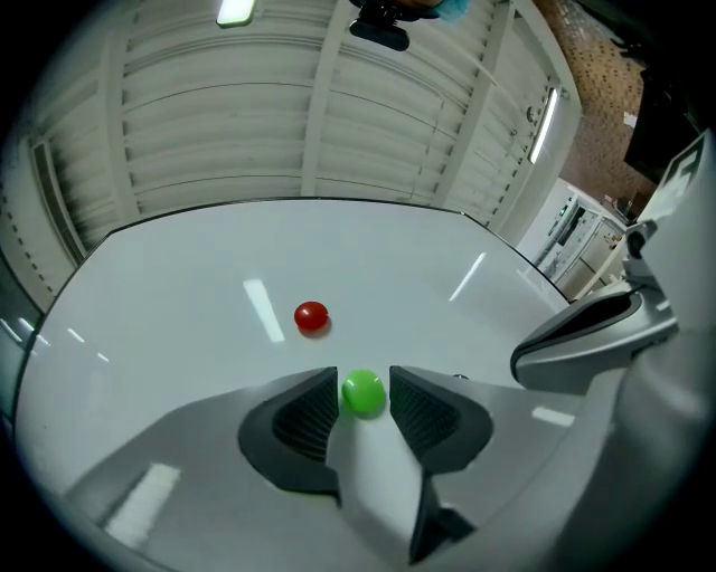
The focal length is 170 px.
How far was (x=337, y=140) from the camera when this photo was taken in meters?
1.137

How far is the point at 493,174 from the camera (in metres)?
1.847

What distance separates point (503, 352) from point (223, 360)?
269 millimetres

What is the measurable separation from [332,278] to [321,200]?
281 mm

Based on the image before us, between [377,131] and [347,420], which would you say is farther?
[377,131]

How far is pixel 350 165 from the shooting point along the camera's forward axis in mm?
1329

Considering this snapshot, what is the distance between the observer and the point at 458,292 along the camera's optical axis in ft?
0.697

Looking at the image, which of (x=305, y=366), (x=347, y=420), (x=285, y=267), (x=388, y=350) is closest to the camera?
(x=347, y=420)

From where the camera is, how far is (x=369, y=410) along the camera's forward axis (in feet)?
0.309

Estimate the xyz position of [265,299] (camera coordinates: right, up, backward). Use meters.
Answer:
(-0.093, -0.015, -0.150)

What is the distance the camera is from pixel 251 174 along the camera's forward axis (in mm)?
1088

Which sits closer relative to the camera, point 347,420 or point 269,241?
point 347,420

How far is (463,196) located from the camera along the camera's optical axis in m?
1.988

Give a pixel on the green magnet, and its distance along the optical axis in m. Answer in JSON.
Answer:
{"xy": [361, 394], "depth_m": 0.096}

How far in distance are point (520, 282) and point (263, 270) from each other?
0.461 metres

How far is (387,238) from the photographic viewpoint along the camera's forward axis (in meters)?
0.285

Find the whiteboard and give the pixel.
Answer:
[168,335]

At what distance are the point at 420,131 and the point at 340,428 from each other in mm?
2021

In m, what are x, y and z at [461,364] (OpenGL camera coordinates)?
(0.091, -0.074, -0.135)
